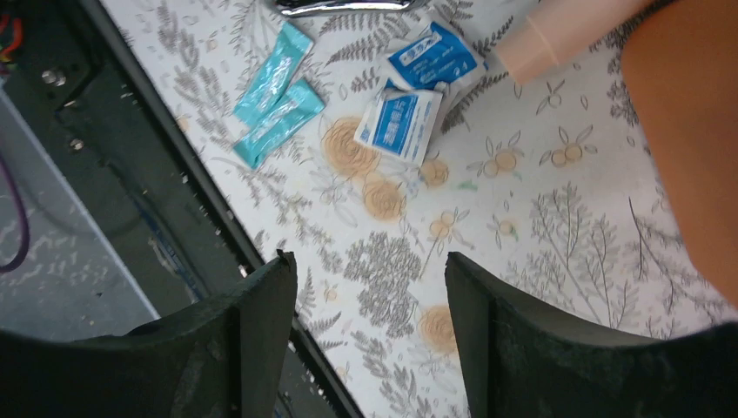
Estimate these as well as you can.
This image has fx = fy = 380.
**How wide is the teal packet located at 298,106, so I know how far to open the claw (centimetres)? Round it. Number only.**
2

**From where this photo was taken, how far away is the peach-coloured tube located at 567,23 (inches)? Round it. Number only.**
7

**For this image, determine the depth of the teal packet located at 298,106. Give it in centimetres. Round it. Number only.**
25

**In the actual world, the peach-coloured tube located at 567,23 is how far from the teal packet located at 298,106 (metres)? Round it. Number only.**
0.16

